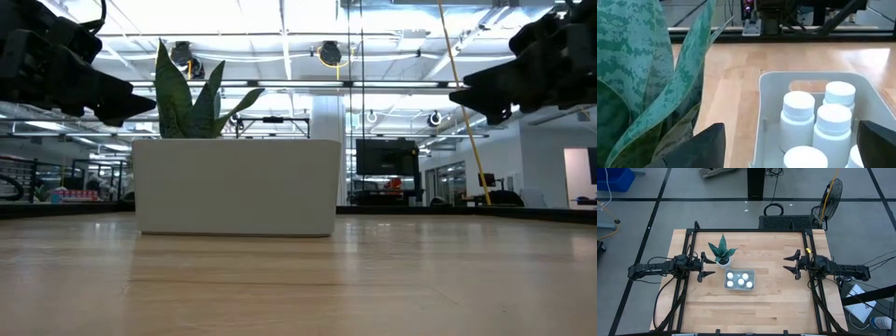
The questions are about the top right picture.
the pill bottles at <834, 126> camera range = 27 cm
sideways offset of the pill bottles at <834, 126> from fingertips = 6 cm to the right
